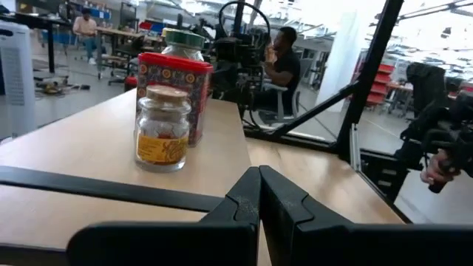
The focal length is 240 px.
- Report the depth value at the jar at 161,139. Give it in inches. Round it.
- 7 in
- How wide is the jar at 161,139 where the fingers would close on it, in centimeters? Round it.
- 4 cm
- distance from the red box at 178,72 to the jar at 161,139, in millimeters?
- 50 mm
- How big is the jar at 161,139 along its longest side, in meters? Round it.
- 0.06 m
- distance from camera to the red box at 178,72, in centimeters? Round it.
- 17 cm
